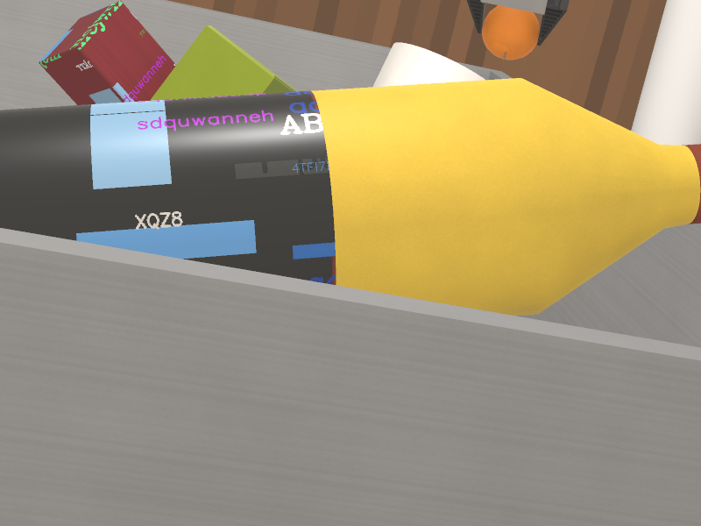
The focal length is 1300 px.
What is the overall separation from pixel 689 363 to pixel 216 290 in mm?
130

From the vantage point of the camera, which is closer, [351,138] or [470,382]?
[470,382]

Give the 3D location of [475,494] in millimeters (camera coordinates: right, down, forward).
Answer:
(34, 64, 356)

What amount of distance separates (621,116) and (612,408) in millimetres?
3682

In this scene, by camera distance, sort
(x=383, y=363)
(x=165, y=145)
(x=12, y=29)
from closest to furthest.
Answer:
(x=383, y=363)
(x=165, y=145)
(x=12, y=29)

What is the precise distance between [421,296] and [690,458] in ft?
0.388

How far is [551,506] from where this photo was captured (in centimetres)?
36.0

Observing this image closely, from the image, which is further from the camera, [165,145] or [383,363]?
[165,145]

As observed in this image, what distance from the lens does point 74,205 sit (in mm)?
417

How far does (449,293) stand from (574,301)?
0.267 metres

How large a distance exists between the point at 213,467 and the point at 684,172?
225 mm

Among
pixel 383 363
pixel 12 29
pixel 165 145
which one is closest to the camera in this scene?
pixel 383 363

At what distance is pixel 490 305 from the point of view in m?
0.458

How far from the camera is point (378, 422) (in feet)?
1.130

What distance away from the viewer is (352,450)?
0.346 metres

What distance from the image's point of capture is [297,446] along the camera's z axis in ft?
1.126

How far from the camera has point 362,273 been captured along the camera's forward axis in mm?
436

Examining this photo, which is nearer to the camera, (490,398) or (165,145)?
(490,398)

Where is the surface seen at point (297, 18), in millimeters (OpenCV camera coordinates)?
(-147, -679, 3606)

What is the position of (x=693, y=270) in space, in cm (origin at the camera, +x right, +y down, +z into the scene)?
(15.1, 0.3, 57.2)

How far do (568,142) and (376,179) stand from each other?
0.070 meters

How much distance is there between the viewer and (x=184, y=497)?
0.343 meters

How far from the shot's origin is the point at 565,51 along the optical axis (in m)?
3.818
